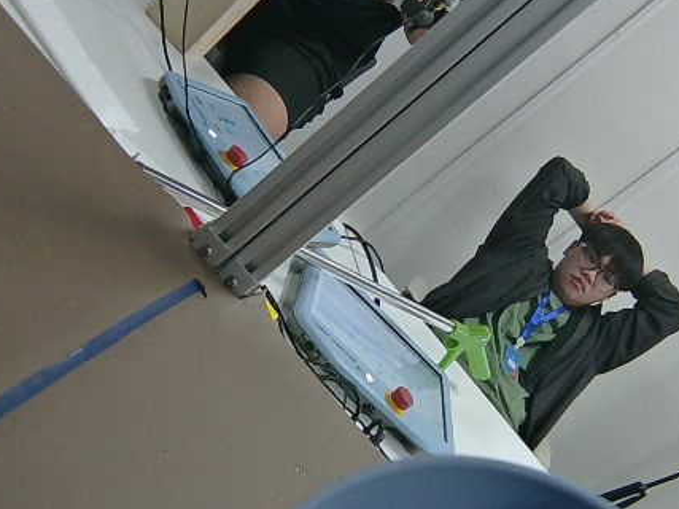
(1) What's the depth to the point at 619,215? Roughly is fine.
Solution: ~94 in
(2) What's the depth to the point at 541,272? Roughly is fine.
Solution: ~75 in
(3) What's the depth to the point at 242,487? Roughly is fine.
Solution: ~18 in
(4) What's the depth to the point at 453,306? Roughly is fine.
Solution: ~73 in
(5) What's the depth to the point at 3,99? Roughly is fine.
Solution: ~21 in
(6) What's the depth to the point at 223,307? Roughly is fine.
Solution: ~23 in
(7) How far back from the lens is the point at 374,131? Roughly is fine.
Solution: ~22 in
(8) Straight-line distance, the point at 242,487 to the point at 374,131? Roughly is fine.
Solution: ~11 in
